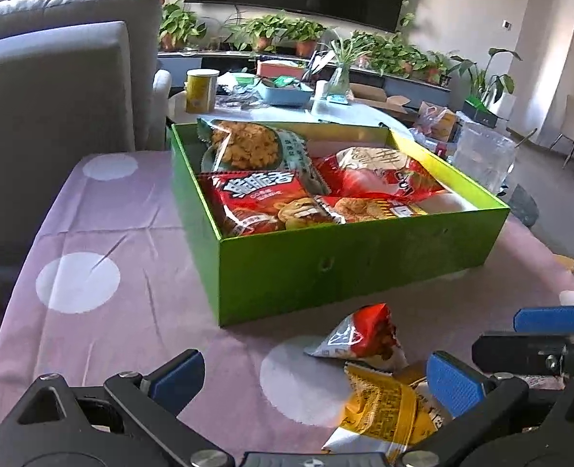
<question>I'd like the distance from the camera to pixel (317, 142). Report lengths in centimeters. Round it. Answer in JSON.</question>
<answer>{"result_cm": 42}</answer>
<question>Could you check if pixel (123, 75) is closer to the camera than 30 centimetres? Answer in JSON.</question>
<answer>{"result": false}</answer>
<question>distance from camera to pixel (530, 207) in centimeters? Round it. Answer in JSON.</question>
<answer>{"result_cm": 104}</answer>
